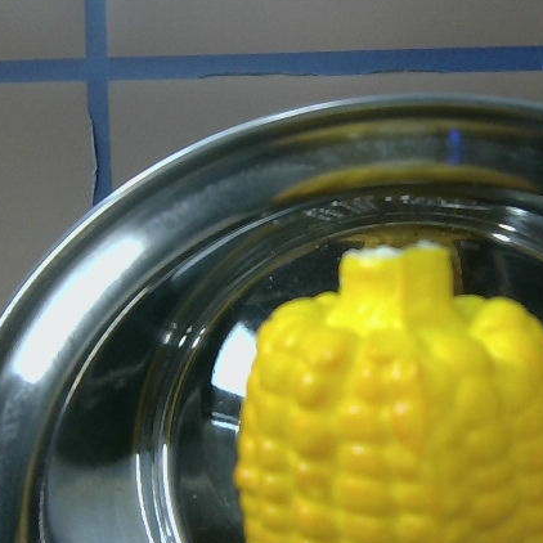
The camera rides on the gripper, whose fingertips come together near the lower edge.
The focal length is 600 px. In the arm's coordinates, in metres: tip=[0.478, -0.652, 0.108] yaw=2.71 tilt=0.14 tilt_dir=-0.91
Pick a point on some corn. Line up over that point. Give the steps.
Corn: pixel (403, 466)
Spot straight below the gripper: (391, 420)
Error right in the picture ≈ 0.008 m
Error up in the picture ≈ 0.035 m (measured in the arm's xy plane; from this camera angle, the point appears below the landing spot)
Picture right, in the arm's axes = (cos(yaw), sin(yaw)) = (cos(2.71), sin(2.71)) = (-0.908, 0.418)
Picture up, in the arm's axes = (-sin(yaw), cos(yaw)) = (-0.418, -0.908)
Move = error right × picture right + error up × picture up = 0.008 × (-0.908, 0.418) + 0.035 × (-0.418, -0.908) = (-0.022, -0.028) m
New position = tip + move = (0.478, -0.652) + (-0.022, -0.028) = (0.456, -0.680) m
Distance to move = √((-0.022)² + (-0.028)²) = 0.036 m
Lined up before moving (within 0.02 m)? 0.036 ≥ 0.02, so no
